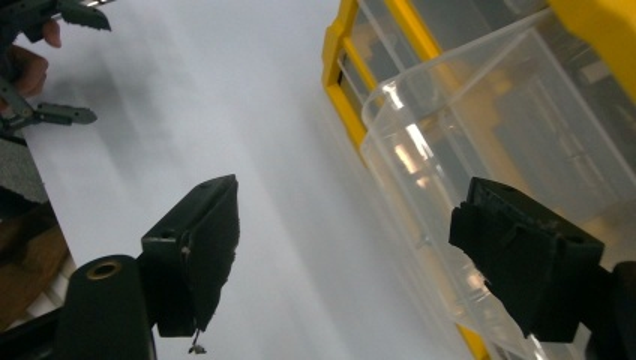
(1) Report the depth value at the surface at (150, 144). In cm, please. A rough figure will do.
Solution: Around 41 centimetres.
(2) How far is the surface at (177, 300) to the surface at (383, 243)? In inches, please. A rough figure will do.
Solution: I'd say 14 inches.
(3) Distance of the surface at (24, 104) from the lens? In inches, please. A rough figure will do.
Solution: Its depth is about 11 inches.
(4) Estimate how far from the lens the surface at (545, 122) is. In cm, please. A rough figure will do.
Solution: The camera is 15 centimetres from the surface at (545, 122).
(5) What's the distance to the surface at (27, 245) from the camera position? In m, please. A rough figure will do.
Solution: 0.46 metres.
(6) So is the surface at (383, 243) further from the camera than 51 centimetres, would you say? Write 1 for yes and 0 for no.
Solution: 0
